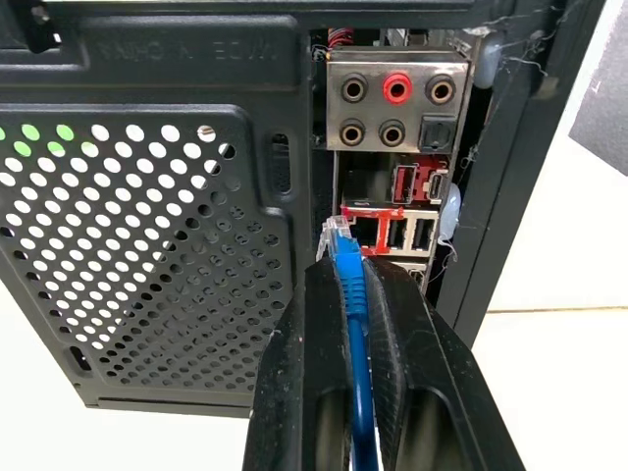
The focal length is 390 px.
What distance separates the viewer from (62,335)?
0.170 m

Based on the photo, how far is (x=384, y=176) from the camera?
0.127m

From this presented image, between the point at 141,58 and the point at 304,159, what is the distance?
0.168 feet

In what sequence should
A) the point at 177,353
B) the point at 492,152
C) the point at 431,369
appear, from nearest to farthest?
the point at 431,369 < the point at 492,152 < the point at 177,353

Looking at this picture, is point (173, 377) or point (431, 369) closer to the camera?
point (431, 369)

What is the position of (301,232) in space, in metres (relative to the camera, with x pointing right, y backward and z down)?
(-0.003, -0.132, -0.001)

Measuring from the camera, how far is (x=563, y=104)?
104 millimetres

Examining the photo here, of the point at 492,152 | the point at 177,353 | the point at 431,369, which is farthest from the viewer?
the point at 177,353

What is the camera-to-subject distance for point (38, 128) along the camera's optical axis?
11.3cm

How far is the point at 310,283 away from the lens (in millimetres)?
79

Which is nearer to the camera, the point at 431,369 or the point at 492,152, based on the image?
the point at 431,369

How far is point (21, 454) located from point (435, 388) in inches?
8.93

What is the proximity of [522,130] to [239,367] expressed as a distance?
0.488 ft

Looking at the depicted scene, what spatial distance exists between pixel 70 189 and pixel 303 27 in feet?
0.296

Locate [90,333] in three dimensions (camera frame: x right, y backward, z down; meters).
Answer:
(-0.096, -0.169, 0.043)

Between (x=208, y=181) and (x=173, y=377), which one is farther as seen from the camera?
(x=173, y=377)

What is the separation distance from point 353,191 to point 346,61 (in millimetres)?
41

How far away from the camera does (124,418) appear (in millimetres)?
205

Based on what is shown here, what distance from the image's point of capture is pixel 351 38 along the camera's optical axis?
0.101 m

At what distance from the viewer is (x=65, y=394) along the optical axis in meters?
0.216

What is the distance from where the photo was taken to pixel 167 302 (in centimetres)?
15.6

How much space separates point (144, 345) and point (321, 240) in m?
0.101

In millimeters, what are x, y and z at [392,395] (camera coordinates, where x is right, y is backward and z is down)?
(14, -64, 27)
